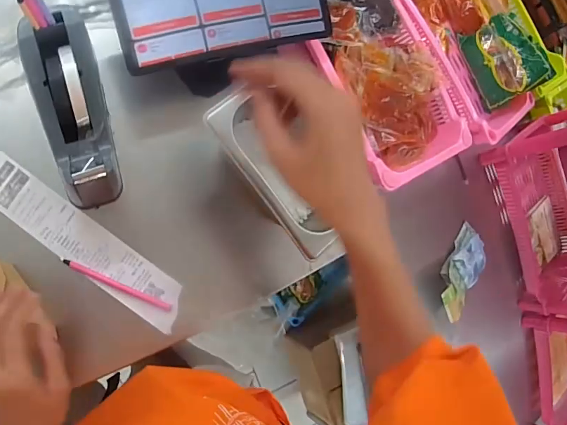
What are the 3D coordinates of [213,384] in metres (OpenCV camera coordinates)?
(-0.067, 0.183, 0.430)

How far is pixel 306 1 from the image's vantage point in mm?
465

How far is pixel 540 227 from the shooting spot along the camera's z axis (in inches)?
27.54

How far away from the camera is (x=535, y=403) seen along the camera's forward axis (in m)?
0.71

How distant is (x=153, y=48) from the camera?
40.2cm

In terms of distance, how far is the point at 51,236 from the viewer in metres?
0.42

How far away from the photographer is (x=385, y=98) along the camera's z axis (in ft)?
1.80

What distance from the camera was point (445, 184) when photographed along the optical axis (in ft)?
2.11

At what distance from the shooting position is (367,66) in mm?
550

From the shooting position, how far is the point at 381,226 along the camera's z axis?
31.8cm
